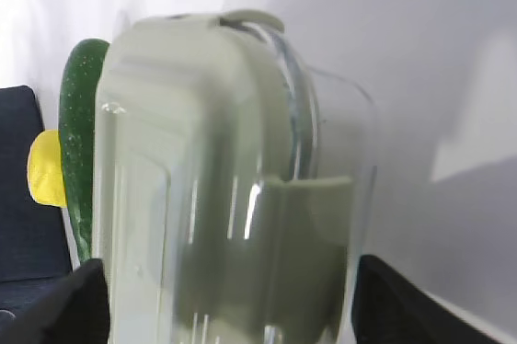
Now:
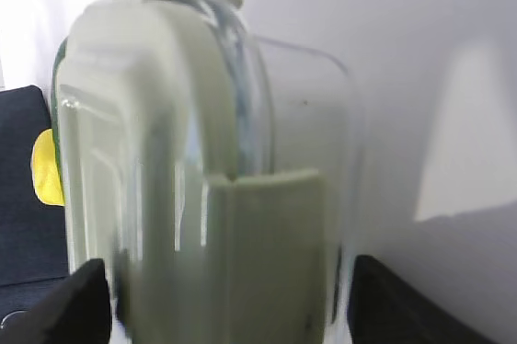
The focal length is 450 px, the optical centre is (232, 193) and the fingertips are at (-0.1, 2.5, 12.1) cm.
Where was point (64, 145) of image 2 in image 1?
[100, 147]
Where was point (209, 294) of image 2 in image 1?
[258, 273]
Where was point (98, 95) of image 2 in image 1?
[148, 103]
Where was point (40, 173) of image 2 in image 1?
[37, 172]
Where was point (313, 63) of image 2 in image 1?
[340, 87]
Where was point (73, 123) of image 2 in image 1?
[110, 127]
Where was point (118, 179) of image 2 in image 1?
[163, 179]
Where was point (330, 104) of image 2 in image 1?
[347, 123]
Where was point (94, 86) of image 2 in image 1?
[143, 95]
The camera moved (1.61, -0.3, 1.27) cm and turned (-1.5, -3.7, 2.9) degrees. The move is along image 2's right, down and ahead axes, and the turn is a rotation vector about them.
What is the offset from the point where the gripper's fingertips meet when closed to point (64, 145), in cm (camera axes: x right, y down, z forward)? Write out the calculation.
In image 1: (100, 147)
Lens distortion: small
Without the rotation = (100, 147) rotated by (1.5, 3.7, -2.9) degrees = (128, 142)
Disparity in x = 128 - 64 = 64 px
Pixels from centre = 128 - 232 = -104 px
Depth = (focal length * move right - pixels from centre * move ahead) / disparity = (450 * 1.61 - (-104) * 1.27) / 64 = (724.5 - (-132.08)) / 64 = 856.58 / 64 = 13.4 cm
Right of the camera = (x - centre x) * depth / focal length = (64 - 232) * 13.4 / 450 = -5.0 cm
Down from the camera = (y - centre y) * depth / focal length = (145 - 193) * 13.4 / 450 = -1.4 cm
Offset = (right, down, depth) - fingertips = (-5.0, -1.4, 13.4) - (-0.1, 2.5, 12.1) = (-4.9, -3.9, 1.3) cm
If I closed now, would that point be between the fingertips? no
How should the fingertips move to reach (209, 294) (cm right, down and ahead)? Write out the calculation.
In image 1: (258, 273)
Lens distortion: small
Without the rotation = (258, 273) rotated by (1.5, 3.7, -2.9) degrees = (291, 259)
Disparity in x = 291 - 209 = 82 px
Pixels from centre = 291 - 232 = 59 px
Depth = (focal length * move right - pixels from centre * move ahead) / disparity = (450 * 1.61 - 59 * 1.27) / 82 = (724.5 - 74.93) / 82 = 649.57 / 82 = 7.9 cm
Right of the camera = (x - centre x) * depth / focal length = (209 - 232) * 7.9 / 450 = -0.4 cm
Down from the camera = (y - centre y) * depth / focal length = (294 - 193) * 7.9 / 450 = 1.8 cm
Offset = (right, down, depth) - fingertips = (-0.4, 1.8, 7.9) - (-0.1, 2.5, 12.1) = (-0.3, -0.7, -4.2) cm
If I closed now, would that point be between the fingertips? no
